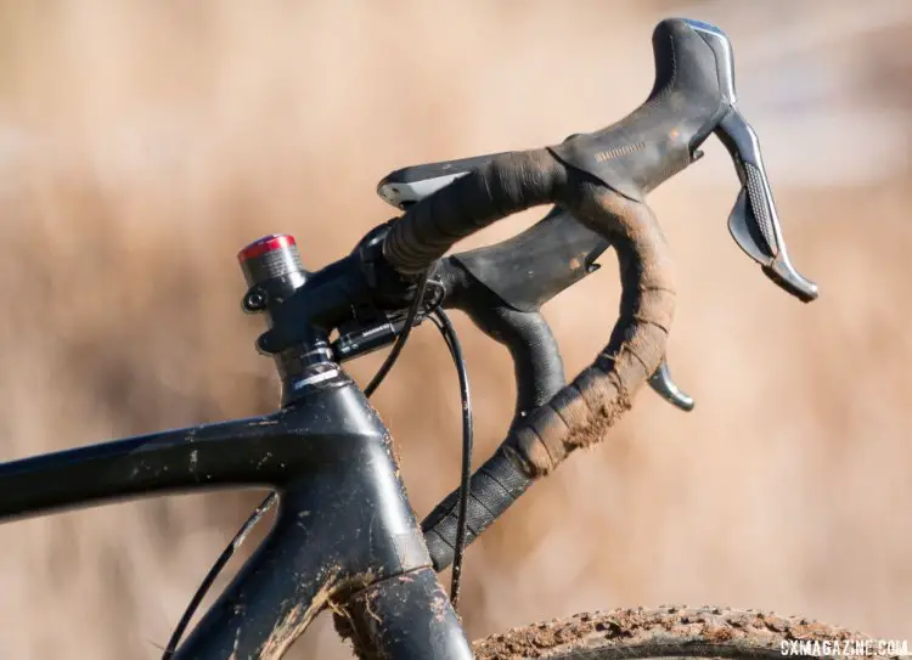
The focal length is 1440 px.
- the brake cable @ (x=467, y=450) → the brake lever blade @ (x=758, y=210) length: 21 cm
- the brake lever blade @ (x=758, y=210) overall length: 10 cm
